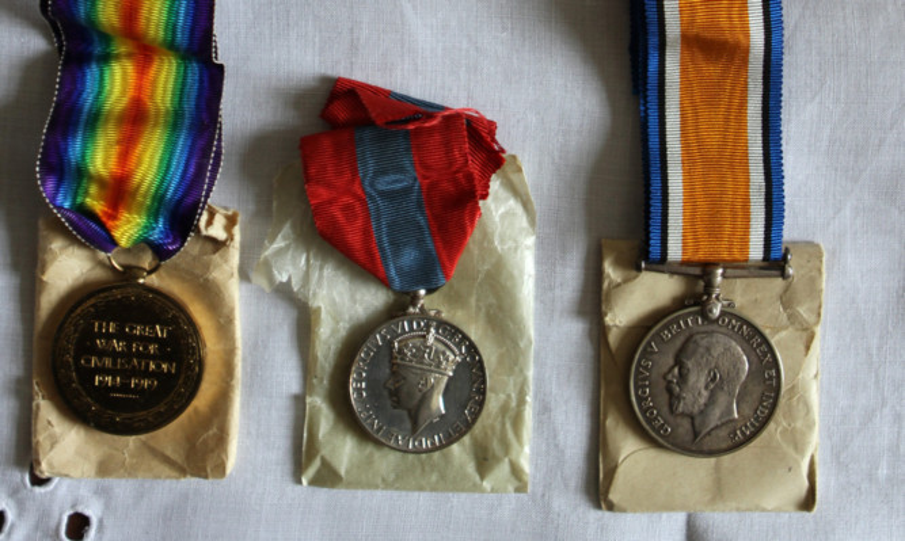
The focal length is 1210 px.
Looking through the camera, the crumpled paper located at (369, 305) is about 290 mm away.
The distance between the lens and the medal located at (407, 247) is 285 mm.
Measured from the camera, the bronze medal located at (128, 358) is 286 mm away.
Pixel (445, 56) is at a depth of 289 mm.
In this image, the depth of pixel (97, 170) is roughly 284 mm.
Seen from the camera, pixel (647, 322) lies at a depth of 290 mm.
From where the picture was taken, pixel (525, 41) is about 289 mm away.
